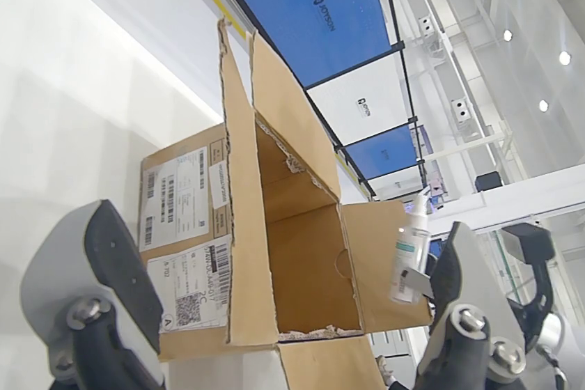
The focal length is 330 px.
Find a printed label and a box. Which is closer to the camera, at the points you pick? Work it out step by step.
Printed label: at (192, 281), depth ≈ 31.7 cm
Box: at (248, 186), depth ≈ 26.0 cm
Depths: 26.0 < 31.7
Closer to the camera: box
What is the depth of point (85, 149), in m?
0.342
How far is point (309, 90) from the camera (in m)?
3.306
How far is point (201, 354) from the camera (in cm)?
29.1
